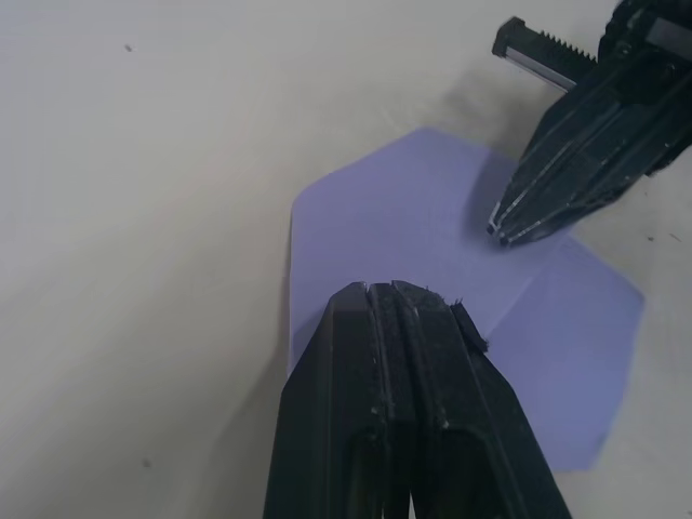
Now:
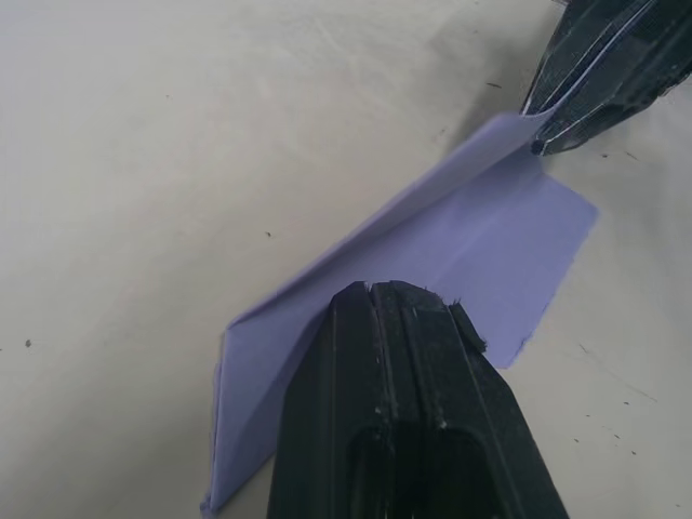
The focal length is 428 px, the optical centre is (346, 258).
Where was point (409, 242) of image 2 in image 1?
hidden
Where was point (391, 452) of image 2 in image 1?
on the gripper
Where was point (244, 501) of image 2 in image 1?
out of view
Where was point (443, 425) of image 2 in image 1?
on the gripper
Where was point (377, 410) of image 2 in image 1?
on the gripper
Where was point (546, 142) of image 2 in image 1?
moved
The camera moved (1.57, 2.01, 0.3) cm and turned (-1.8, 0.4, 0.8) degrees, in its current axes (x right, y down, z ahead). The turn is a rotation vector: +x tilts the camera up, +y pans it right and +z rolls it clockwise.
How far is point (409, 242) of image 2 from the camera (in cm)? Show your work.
Same point in image 1: hidden, so can't triangulate
Depth: about 11.4 cm
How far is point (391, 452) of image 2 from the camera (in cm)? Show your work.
Same point in image 1: it moves with the camera, so can't triangulate
Depth: about 5.4 cm
